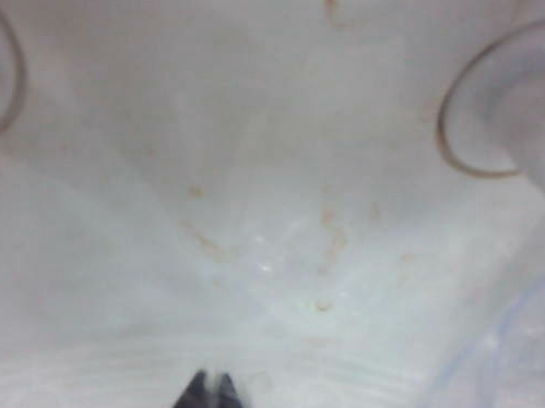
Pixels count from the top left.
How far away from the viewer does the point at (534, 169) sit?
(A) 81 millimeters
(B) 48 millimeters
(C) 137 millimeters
A
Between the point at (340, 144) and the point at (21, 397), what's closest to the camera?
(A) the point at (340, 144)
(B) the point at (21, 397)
A
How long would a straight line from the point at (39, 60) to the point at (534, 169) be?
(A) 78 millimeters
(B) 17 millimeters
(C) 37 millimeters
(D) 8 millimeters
A
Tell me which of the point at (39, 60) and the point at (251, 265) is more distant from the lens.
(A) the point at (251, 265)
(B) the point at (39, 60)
A
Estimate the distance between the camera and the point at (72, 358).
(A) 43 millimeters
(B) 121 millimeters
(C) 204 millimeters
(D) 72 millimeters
B
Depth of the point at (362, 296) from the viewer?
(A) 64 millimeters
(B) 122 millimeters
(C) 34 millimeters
B
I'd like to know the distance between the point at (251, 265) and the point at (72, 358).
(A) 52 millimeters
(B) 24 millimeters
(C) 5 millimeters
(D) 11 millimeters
A
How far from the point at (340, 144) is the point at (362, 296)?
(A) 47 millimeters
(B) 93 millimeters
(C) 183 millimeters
A
